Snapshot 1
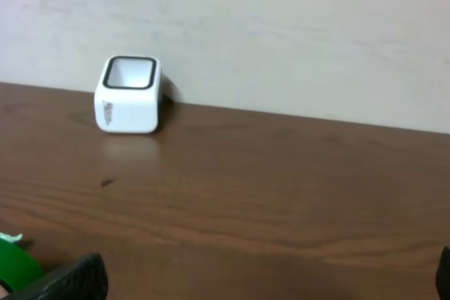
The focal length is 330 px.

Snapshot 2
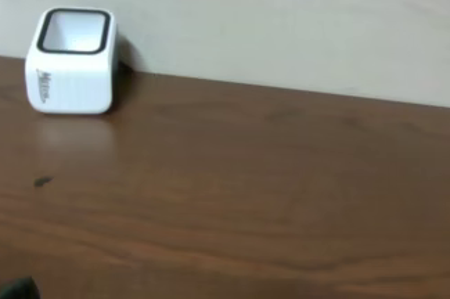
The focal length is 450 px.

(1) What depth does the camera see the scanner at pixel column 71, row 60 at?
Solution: around 458 millimeters
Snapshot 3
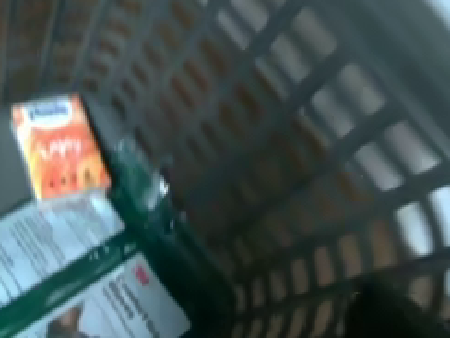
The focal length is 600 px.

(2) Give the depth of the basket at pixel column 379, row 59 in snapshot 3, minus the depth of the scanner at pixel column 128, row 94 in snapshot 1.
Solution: -197 millimeters
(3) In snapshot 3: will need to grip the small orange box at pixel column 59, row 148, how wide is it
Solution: around 51 millimeters
